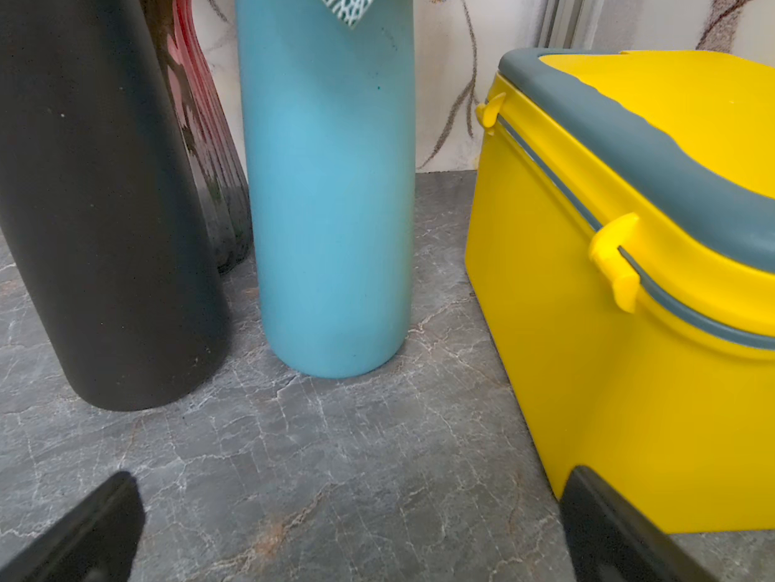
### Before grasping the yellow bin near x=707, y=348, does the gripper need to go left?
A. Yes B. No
B.

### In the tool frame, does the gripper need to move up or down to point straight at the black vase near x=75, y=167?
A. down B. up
B.

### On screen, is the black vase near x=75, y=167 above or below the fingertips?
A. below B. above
B.

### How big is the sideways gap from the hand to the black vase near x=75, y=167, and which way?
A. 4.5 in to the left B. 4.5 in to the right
A.

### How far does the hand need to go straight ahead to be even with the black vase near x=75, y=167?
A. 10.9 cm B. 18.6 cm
A.

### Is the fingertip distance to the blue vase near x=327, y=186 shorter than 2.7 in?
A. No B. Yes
A.

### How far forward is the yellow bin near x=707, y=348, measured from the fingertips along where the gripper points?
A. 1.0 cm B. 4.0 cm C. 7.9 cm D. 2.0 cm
B.

